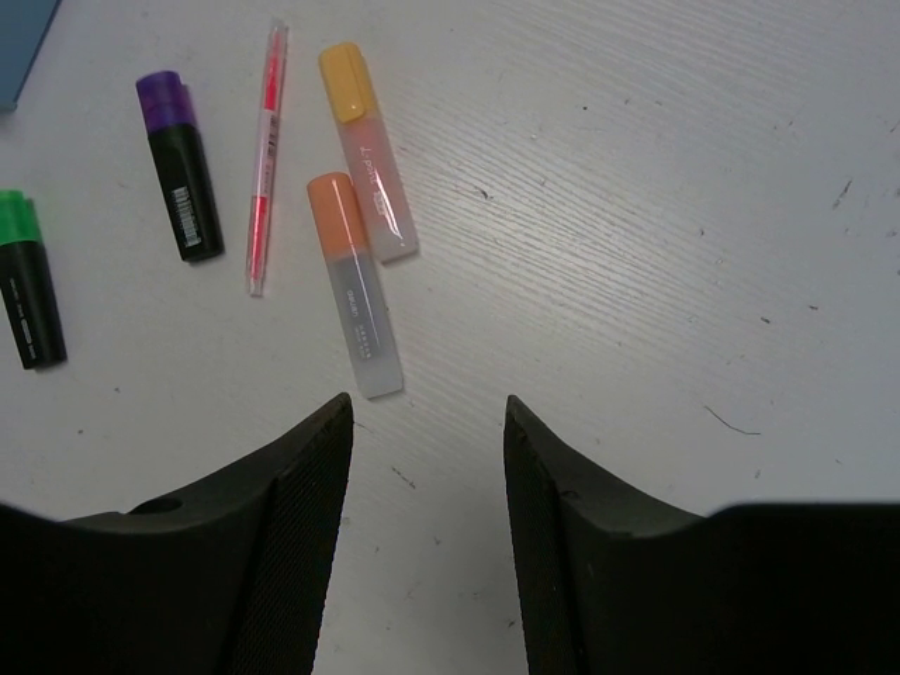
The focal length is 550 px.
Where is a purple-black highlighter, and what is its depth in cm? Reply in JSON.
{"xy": [176, 146], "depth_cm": 30.0}
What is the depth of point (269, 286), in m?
0.306
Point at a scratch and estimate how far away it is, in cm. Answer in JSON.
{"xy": [708, 408], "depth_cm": 26.6}
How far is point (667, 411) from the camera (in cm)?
26.9
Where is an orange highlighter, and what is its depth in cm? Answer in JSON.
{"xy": [342, 63], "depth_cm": 28.4}
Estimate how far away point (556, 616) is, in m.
0.074
